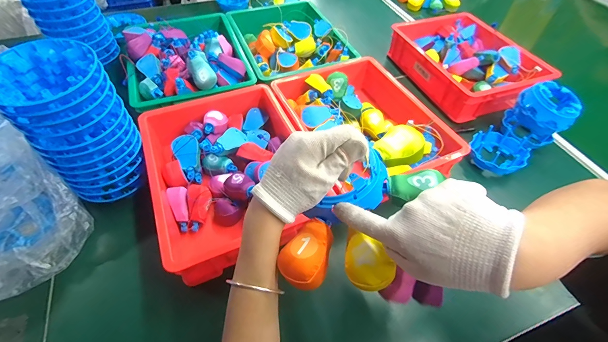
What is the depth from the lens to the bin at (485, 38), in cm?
78.9
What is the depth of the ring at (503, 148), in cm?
61.4
